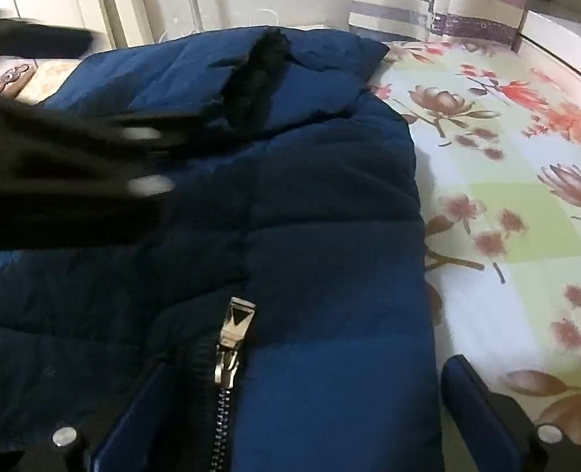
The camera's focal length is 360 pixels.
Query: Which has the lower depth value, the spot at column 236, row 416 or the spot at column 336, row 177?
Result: the spot at column 236, row 416
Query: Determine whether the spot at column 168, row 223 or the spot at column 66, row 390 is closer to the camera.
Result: the spot at column 66, row 390
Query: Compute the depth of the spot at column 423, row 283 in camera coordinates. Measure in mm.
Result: 119 mm
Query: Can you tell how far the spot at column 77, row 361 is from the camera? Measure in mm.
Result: 111 mm
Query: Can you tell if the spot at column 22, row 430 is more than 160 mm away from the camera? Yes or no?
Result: no
